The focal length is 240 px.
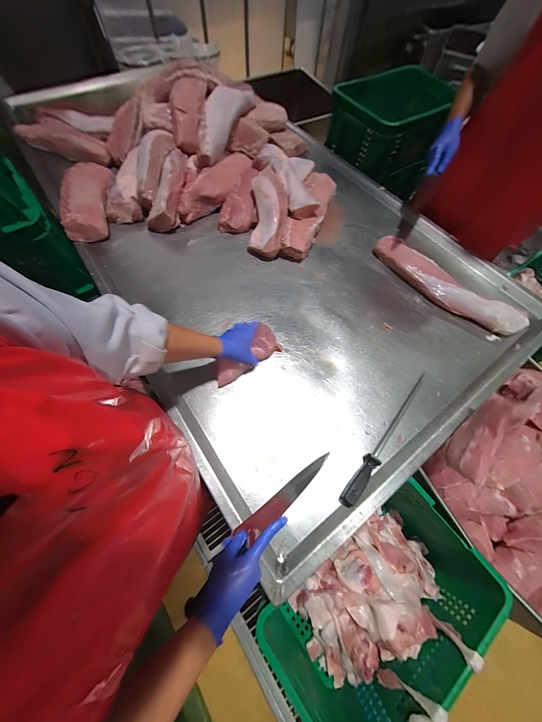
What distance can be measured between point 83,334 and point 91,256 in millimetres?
688

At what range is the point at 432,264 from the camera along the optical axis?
2.699 ft

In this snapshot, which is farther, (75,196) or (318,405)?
(75,196)

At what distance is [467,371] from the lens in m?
0.684

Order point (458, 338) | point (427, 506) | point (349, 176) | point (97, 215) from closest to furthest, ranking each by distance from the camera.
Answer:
point (427, 506) → point (458, 338) → point (97, 215) → point (349, 176)

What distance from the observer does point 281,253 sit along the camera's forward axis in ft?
2.789

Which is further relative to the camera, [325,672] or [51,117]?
[51,117]

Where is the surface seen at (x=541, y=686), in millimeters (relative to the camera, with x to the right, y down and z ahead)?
(1302, 1567, 1147)

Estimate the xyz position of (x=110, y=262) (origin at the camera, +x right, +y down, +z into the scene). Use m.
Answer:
(-0.551, -0.339, 0.820)

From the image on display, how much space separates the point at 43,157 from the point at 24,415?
1.532 metres

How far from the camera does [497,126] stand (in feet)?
2.427

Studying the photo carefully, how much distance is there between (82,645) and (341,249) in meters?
1.036

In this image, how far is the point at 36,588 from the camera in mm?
156

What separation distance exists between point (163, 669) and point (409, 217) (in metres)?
1.360

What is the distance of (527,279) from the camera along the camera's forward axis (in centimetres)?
116.6

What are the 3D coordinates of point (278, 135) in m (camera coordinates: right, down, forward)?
(0.036, -1.040, 1.100)

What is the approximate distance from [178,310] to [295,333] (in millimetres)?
381

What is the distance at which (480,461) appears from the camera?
0.508 metres

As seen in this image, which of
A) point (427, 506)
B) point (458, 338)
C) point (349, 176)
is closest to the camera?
point (427, 506)

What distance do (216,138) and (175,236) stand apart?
0.416 metres

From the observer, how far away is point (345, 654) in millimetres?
635

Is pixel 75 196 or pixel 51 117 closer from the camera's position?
pixel 75 196

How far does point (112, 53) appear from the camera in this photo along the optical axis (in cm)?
157.5
